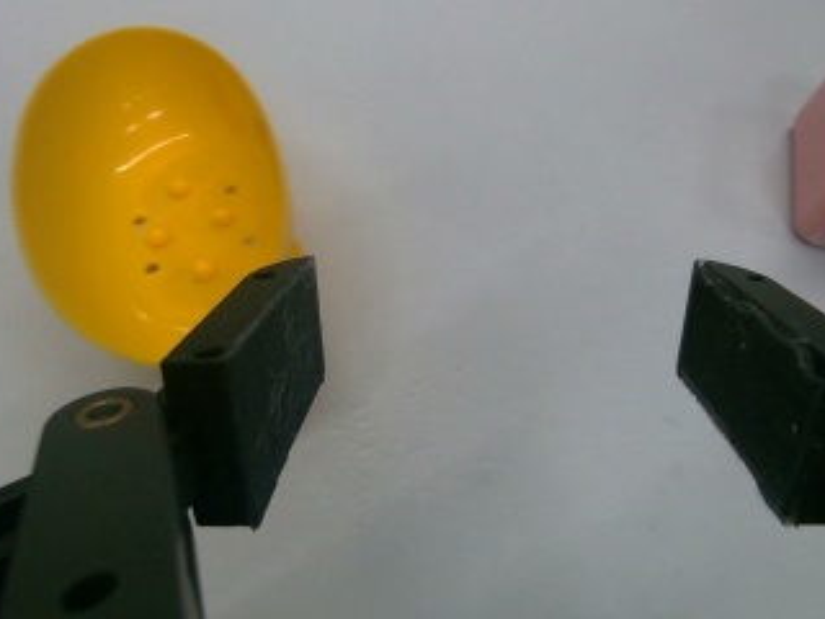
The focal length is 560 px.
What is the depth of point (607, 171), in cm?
24.9
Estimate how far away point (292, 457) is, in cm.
18.1
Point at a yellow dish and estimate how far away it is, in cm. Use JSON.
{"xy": [153, 186], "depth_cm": 19.6}
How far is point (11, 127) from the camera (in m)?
0.233
